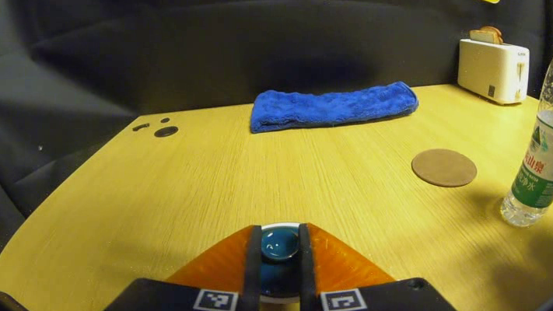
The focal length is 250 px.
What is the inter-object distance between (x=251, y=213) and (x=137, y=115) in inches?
18.84

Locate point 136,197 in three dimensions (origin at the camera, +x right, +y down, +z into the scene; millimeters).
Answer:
(-188, 74, 295)

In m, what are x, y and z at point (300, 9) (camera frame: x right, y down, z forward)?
(0.050, -0.328, 0.411)

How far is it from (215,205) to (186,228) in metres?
0.049

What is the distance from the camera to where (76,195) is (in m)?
0.289

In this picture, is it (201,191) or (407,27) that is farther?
(407,27)

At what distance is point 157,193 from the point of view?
30.3 centimetres

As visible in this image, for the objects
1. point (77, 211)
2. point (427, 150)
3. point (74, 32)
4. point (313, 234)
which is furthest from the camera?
point (74, 32)

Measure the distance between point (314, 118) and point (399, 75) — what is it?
11.44 inches

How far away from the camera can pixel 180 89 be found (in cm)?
52.3

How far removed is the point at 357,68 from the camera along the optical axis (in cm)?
51.3

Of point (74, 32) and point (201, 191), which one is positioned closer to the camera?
point (201, 191)

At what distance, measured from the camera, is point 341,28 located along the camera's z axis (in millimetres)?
444

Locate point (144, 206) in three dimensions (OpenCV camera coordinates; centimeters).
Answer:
(-16.7, 8.1, 27.9)

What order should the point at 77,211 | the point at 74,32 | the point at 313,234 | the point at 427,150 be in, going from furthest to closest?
the point at 74,32 > the point at 427,150 > the point at 77,211 > the point at 313,234

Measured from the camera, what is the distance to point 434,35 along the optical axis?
452 mm

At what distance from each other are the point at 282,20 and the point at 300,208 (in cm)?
40.6

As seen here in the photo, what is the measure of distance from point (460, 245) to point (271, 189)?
0.228 metres

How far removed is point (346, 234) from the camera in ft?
0.730

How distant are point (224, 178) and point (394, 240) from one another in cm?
22.9

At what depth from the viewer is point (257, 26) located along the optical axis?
0.431 metres

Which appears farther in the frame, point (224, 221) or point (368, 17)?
point (368, 17)

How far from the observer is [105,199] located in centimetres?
28.7
